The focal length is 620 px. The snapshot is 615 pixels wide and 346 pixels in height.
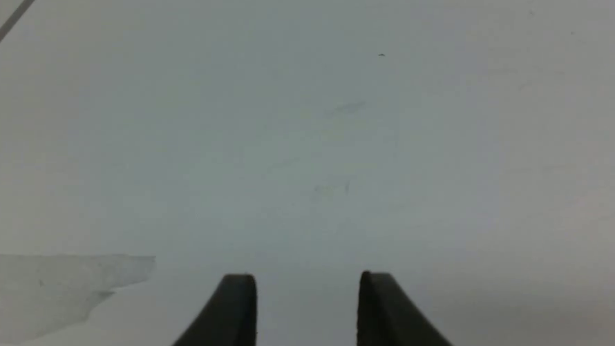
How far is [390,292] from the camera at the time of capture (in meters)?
0.10

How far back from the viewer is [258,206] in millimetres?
303

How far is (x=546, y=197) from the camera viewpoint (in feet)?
0.93

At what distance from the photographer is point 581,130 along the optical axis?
0.31m

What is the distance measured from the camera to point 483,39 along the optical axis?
373 mm

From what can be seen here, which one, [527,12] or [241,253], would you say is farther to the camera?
[527,12]

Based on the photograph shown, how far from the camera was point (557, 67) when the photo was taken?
346 mm

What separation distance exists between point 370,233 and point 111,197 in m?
0.14

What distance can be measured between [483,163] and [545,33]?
0.11 m

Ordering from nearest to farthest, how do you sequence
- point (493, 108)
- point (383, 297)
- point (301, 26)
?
point (383, 297) → point (493, 108) → point (301, 26)

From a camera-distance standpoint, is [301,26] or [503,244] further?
[301,26]

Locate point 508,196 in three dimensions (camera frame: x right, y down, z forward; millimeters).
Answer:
(91, 11, 287)

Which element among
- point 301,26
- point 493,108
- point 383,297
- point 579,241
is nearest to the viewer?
point 383,297

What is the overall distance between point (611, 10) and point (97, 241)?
31.9 centimetres

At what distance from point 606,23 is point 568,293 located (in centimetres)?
19.2

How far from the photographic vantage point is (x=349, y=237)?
0.924 ft

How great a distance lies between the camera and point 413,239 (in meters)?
0.28

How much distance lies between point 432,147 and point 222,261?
119 mm

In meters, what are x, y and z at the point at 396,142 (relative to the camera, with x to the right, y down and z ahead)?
(0.046, -0.016, 0.321)

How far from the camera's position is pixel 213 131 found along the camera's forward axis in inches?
13.65

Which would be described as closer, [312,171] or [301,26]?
[312,171]

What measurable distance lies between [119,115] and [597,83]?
266 millimetres

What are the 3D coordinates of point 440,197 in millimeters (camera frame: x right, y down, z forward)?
(61, 11, 292)
